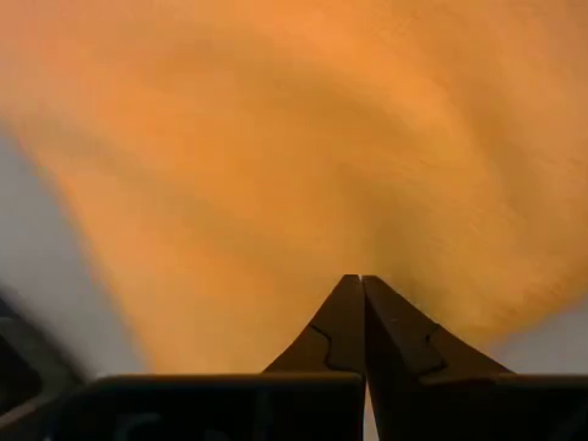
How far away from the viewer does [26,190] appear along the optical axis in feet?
0.559

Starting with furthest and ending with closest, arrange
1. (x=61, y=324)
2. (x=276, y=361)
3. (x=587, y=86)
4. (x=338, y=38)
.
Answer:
(x=61, y=324), (x=338, y=38), (x=587, y=86), (x=276, y=361)

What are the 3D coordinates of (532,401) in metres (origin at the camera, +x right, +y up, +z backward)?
(0.022, -0.017, -0.034)

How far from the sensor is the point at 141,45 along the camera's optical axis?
0.143 m

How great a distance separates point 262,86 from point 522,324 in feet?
0.339

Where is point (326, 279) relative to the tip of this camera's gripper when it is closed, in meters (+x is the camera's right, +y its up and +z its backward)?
(-0.010, 0.000, -0.018)

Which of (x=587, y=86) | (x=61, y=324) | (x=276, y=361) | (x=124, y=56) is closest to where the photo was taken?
(x=276, y=361)

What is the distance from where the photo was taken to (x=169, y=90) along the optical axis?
141 millimetres

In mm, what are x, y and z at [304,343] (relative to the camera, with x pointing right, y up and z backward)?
(2, -21, -68)

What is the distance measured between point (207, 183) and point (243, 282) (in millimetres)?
36

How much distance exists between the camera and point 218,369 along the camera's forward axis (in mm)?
142

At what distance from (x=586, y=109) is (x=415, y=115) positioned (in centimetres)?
4.2

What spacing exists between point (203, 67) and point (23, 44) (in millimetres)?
82

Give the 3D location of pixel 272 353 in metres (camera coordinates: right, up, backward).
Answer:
(-0.007, -0.045, -0.134)

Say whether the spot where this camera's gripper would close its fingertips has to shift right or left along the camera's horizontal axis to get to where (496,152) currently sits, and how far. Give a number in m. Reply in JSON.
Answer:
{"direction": "right", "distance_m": 0.034}

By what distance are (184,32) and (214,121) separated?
0.102 feet

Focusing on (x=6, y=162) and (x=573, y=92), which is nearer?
(x=573, y=92)

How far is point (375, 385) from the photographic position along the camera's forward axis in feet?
0.282

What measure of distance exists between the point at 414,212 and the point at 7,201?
0.542 ft

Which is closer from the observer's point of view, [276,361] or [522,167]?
[276,361]

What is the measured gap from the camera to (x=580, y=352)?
9.7 cm

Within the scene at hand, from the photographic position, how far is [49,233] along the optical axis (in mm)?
168

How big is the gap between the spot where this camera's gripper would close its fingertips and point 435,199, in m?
0.032

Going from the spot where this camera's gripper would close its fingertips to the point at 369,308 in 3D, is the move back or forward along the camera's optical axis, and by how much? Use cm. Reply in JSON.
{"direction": "back", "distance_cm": 2.3}

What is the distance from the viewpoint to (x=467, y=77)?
0.339 feet

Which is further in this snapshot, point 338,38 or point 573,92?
point 338,38

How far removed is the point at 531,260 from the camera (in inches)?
3.94
